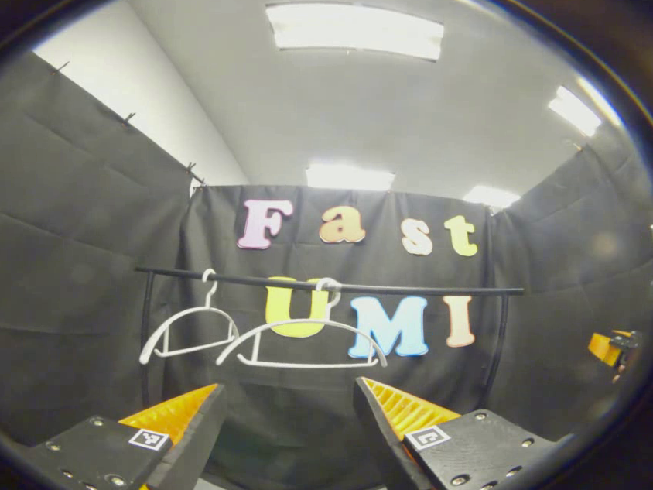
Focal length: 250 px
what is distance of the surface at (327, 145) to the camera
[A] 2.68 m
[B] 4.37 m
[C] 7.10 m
A
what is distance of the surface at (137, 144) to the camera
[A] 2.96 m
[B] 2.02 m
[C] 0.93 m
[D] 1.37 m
C
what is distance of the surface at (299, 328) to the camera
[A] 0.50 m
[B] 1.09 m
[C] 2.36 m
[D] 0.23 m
B
